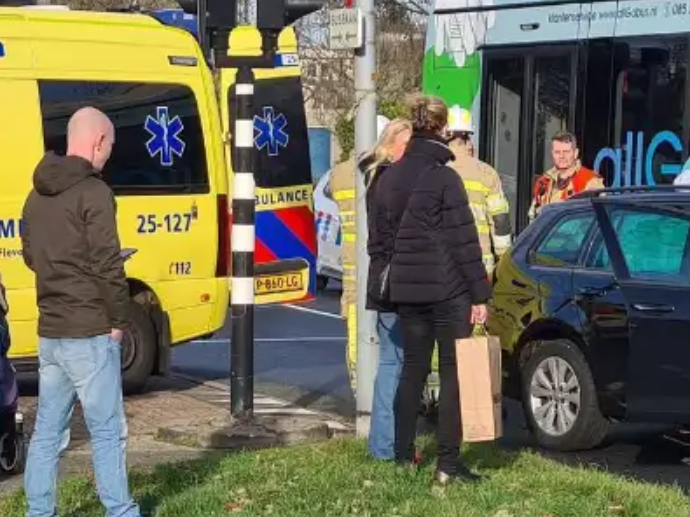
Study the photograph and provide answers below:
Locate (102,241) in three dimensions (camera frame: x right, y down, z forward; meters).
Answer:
(-0.97, -0.07, 8.29)

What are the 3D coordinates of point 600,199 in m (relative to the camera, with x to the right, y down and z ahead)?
(1.48, -0.34, 12.19)

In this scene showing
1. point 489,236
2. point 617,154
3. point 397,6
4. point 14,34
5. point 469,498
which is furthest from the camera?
point 397,6

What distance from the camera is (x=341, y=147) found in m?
44.7

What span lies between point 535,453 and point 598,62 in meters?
7.15

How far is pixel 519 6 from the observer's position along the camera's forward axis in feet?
61.5

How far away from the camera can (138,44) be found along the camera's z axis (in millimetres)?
14865

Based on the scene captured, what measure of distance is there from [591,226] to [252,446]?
7.93 feet

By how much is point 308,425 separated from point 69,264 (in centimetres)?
381

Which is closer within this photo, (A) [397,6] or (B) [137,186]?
(B) [137,186]

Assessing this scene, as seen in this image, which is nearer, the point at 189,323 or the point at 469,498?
the point at 469,498

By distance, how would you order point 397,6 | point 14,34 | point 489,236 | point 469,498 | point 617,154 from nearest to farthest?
point 469,498, point 489,236, point 14,34, point 617,154, point 397,6

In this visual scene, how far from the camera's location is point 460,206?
31.9ft

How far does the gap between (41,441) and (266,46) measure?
12.5ft

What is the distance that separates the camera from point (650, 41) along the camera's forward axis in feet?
56.2

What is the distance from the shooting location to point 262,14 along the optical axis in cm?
1155

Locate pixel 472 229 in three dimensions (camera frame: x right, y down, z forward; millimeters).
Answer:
(593, -135, 9731)

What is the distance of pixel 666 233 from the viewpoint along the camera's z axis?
11640 mm

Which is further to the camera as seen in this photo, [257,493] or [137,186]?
[137,186]

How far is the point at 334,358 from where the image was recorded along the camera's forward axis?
17.6 metres

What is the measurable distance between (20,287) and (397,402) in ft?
14.9

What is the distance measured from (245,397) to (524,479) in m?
2.68

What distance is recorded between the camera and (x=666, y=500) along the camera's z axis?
30.2 feet
